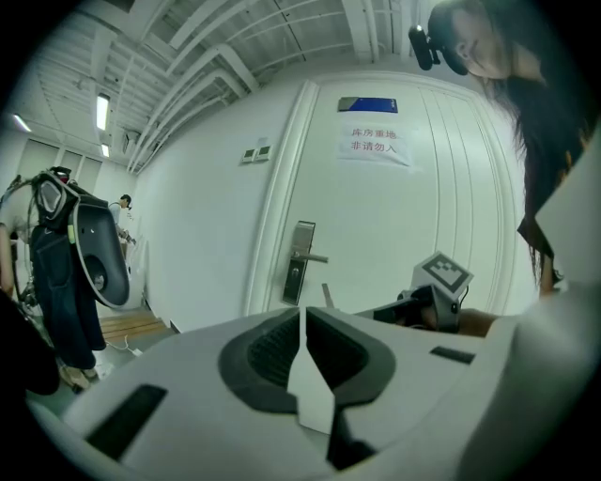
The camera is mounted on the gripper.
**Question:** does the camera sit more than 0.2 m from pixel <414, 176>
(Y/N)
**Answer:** Y

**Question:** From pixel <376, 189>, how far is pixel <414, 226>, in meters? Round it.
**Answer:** 0.18 m

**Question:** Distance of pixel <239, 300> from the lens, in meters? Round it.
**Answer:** 0.61 m

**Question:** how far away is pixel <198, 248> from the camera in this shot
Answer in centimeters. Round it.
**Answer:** 78 cm

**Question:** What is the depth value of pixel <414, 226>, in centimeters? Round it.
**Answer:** 39 cm

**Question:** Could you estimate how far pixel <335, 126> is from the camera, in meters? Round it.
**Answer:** 0.53 m

